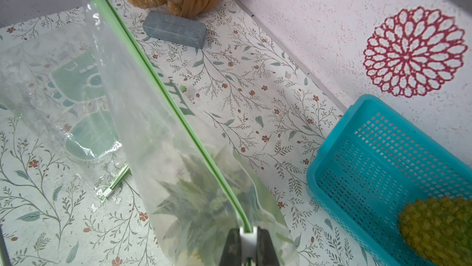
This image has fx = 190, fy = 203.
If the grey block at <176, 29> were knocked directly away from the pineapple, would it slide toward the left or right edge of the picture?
Left
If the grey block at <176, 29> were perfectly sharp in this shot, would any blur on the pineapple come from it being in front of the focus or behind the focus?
In front of the focus
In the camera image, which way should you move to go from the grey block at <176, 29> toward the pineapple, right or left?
Right
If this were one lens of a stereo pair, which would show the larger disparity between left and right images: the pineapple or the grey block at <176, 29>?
The pineapple
